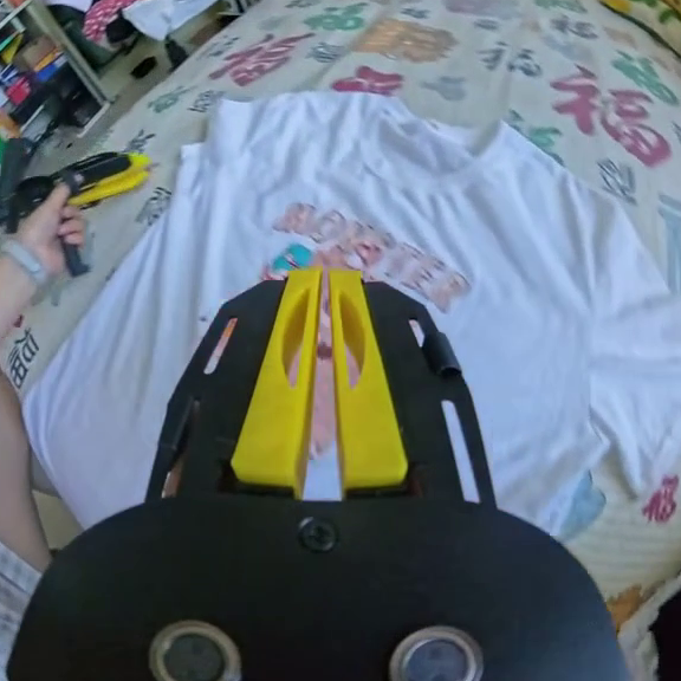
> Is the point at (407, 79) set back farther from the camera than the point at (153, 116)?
no
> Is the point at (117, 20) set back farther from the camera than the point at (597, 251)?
yes
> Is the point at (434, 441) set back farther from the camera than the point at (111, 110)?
no
